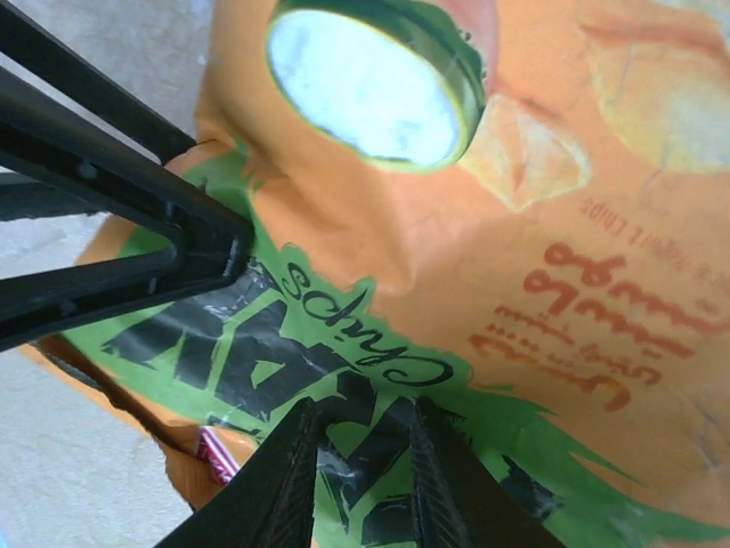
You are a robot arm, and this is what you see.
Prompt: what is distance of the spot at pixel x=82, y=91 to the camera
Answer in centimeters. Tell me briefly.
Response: Maybe 10.3 cm.

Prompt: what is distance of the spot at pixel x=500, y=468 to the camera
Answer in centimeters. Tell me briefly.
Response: Maybe 9.1 cm.

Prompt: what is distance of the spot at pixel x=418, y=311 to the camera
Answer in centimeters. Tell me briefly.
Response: Maybe 8.4 cm.

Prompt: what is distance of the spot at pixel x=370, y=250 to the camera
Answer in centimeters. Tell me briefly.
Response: Maybe 8.4 cm.

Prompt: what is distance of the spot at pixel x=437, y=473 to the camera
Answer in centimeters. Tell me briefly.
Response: Maybe 7.4 cm.

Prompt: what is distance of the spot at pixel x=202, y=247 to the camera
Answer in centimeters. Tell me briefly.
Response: Maybe 8.9 cm.

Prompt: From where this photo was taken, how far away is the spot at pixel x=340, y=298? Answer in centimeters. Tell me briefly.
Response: Approximately 8.7 cm.

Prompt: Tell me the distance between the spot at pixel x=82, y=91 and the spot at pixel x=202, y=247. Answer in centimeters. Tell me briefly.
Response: About 5.2 cm, straight-line.

